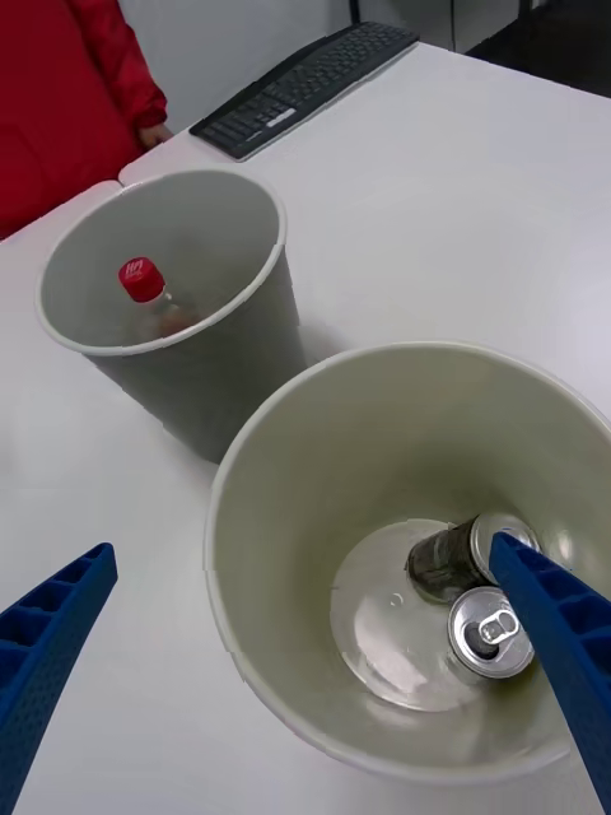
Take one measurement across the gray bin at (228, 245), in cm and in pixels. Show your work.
Real size: about 19.2 cm
Edge pixels: (118, 383), (271, 193)
Apparent size = sqrt((271 - 118)^2 + (383 - 193)^2) = 244 px
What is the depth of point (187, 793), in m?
0.383
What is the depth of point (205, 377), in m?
0.378
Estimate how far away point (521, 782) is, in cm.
35.3
